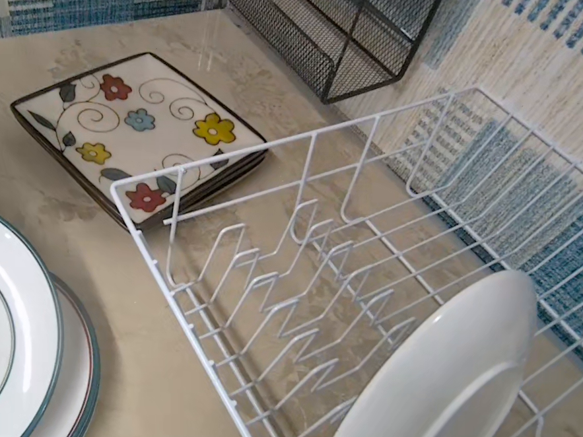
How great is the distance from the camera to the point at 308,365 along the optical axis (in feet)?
1.38

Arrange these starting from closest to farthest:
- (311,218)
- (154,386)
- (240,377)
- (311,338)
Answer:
1. (154,386)
2. (240,377)
3. (311,338)
4. (311,218)

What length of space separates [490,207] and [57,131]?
498 millimetres

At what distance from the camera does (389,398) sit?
0.24 metres

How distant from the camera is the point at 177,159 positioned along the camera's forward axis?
489mm

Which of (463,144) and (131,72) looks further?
(463,144)

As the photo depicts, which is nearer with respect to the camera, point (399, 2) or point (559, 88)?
point (559, 88)

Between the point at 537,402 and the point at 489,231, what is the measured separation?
197 mm

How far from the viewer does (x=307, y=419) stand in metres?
0.38

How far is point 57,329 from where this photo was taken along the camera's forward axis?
0.28 m

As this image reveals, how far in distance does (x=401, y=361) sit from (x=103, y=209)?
1.105 ft

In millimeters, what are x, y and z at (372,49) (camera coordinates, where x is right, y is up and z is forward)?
(92, 197, 647)

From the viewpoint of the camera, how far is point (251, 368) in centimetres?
39.6

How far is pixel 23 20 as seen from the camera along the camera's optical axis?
664 mm

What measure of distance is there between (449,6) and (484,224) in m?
0.24

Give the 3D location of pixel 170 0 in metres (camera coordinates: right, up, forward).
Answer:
(-0.224, 0.362, 0.821)

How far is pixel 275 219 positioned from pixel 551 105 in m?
0.29

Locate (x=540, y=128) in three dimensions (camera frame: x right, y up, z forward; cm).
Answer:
(24.5, 8.1, 55.9)

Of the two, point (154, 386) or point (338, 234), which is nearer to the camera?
point (154, 386)

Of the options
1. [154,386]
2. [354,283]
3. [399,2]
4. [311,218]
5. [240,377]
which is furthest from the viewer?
[399,2]

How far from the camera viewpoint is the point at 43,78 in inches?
21.92

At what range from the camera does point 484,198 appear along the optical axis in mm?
609

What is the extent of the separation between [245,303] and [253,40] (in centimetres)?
48.5
